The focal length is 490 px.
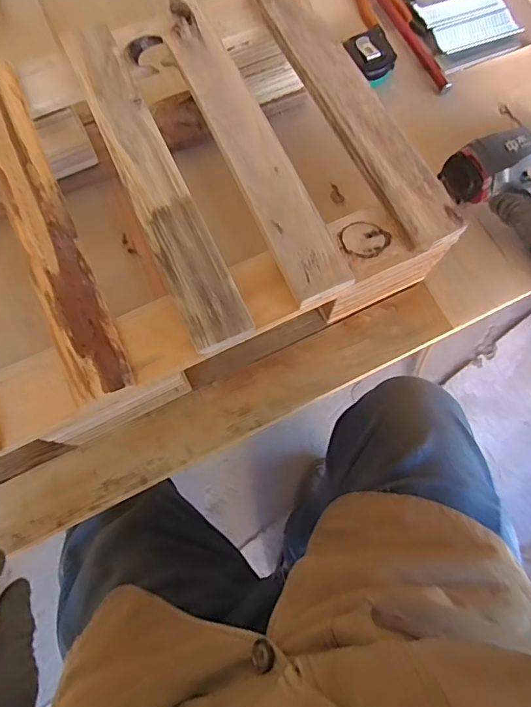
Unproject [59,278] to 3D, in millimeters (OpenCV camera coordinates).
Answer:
(-164, -61, 388)

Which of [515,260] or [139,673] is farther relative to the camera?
[515,260]

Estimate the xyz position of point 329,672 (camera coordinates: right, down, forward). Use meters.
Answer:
(0.033, 0.161, 0.261)

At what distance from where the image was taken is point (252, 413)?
48.6 centimetres

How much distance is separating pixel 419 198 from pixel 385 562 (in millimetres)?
336

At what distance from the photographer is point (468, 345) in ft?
3.700

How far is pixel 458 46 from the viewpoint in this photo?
59.2cm

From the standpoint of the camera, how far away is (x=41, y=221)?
401mm

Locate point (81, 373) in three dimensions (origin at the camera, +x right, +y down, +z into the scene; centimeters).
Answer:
(-13.8, 1.4, 37.1)

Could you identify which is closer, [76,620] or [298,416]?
[76,620]

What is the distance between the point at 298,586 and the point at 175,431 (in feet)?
0.581

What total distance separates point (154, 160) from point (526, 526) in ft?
3.388

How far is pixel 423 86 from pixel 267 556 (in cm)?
88.9

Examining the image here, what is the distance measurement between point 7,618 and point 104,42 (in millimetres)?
490

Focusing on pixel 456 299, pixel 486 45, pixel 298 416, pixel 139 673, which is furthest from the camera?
pixel 298 416

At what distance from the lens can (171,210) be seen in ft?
1.321

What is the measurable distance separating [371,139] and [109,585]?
53.5 centimetres

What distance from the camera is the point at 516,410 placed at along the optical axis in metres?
1.090

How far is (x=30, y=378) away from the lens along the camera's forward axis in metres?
0.399

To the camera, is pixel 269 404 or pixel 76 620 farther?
pixel 76 620

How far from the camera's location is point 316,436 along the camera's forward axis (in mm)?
1074

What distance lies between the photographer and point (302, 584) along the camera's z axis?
45.2cm

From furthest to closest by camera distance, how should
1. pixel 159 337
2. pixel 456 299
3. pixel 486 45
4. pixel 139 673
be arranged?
pixel 486 45, pixel 456 299, pixel 139 673, pixel 159 337
